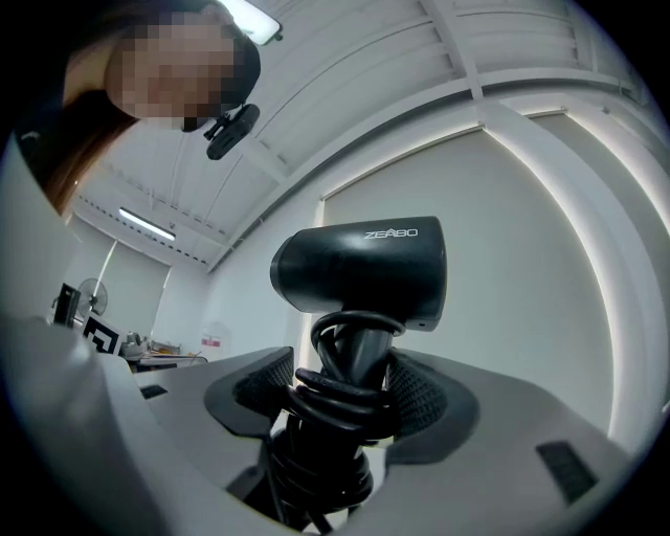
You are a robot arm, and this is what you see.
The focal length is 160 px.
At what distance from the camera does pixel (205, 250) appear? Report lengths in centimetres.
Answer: 314cm
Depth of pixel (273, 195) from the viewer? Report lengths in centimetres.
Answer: 174cm
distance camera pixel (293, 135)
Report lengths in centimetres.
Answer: 130cm
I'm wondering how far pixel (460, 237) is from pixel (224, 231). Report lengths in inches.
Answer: 135in
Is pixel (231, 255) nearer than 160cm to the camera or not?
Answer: nope
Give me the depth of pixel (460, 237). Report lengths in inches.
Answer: 26in
